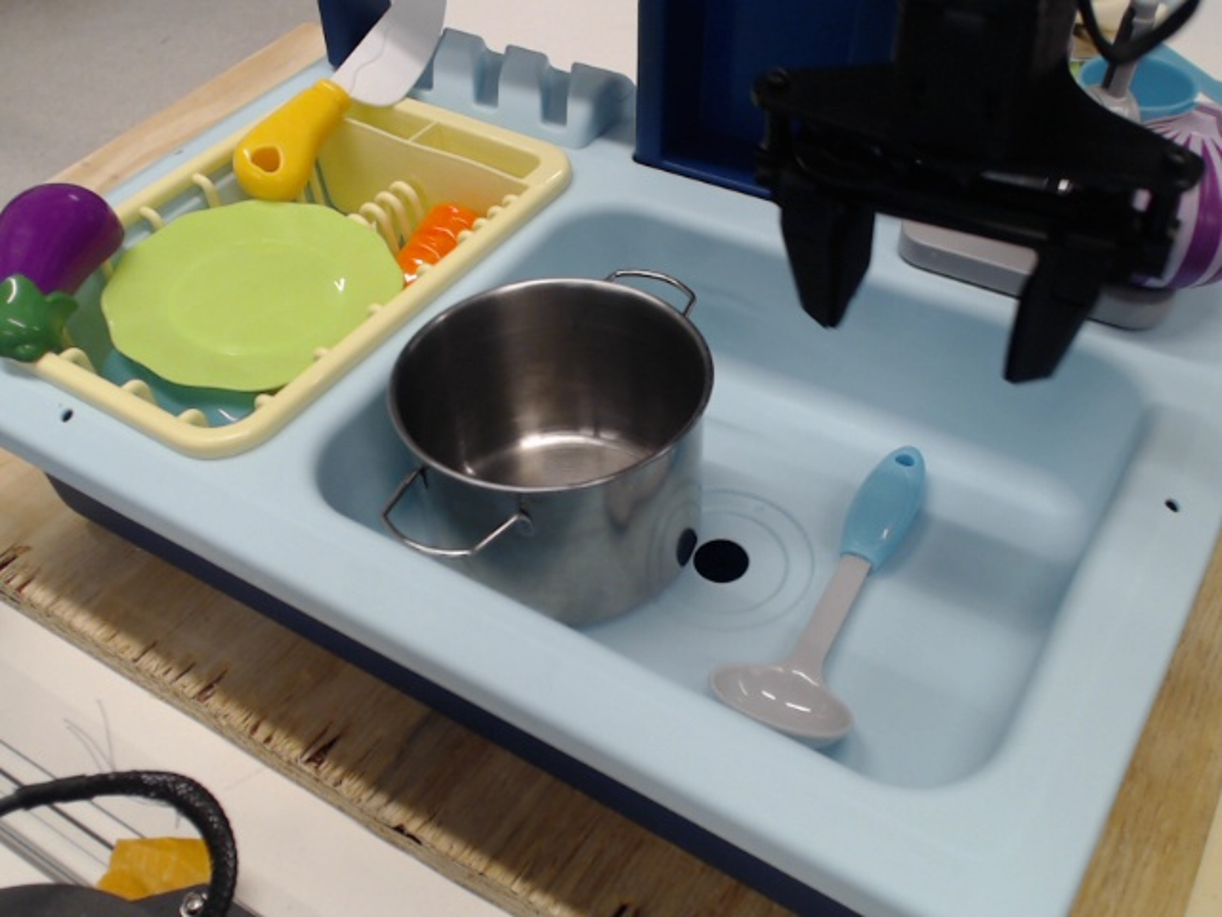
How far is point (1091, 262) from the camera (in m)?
0.258
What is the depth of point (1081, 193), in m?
0.270
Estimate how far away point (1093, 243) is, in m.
0.256
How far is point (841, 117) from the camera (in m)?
0.270
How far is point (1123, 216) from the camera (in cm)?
25.5
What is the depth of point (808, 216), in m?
0.288
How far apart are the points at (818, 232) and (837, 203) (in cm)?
0.9
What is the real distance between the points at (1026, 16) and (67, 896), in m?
0.279
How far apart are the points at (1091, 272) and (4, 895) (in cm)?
28.4
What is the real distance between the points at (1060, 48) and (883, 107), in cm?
4.0
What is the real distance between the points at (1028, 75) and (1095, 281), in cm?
5.2
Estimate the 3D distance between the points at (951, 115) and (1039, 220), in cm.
3.6
